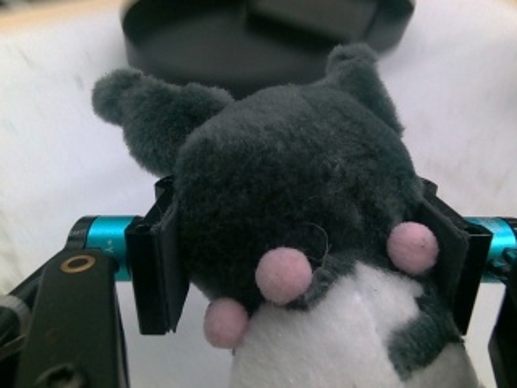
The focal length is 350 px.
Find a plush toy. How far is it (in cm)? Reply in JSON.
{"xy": [309, 254], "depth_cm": 7.8}
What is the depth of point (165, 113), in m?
0.098
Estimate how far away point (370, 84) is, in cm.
9.9
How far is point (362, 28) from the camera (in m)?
0.329
